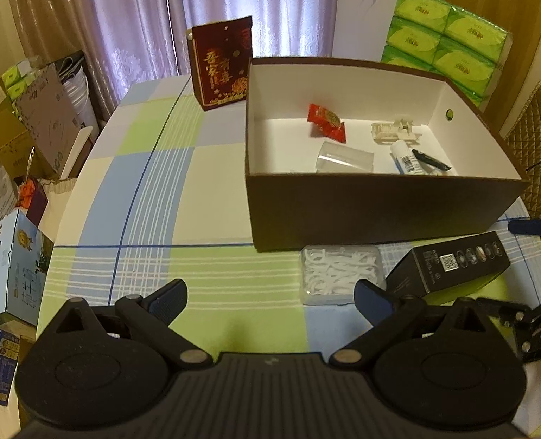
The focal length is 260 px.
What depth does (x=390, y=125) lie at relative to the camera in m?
0.364

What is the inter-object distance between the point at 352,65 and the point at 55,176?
43.16 inches

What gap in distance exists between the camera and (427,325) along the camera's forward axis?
0.265ft

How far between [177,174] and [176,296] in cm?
27.1

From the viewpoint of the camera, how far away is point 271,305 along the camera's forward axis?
25.5cm

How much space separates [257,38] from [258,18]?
120 millimetres

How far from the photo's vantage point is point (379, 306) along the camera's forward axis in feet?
0.346

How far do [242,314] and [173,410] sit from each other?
21.6cm

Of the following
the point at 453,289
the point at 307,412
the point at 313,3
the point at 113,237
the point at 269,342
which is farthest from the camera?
the point at 313,3

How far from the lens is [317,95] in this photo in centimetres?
38.0

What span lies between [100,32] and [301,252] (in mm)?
1508

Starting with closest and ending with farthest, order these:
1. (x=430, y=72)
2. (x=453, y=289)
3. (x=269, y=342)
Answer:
(x=453, y=289), (x=269, y=342), (x=430, y=72)

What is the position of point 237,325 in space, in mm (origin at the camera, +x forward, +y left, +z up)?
(243, 33, -104)

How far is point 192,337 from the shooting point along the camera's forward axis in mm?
234

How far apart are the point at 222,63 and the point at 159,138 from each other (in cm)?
16.3

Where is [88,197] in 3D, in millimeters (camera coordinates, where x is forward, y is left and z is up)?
(332, 278, 33)

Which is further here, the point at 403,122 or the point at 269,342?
the point at 403,122

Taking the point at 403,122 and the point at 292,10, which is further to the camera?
the point at 292,10

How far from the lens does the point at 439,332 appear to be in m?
0.062

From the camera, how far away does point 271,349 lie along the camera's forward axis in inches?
9.01

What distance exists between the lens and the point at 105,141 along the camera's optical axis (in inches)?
15.85

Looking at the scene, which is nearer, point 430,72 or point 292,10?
point 430,72

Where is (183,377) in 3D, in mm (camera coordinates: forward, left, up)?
(51, 20, -37)
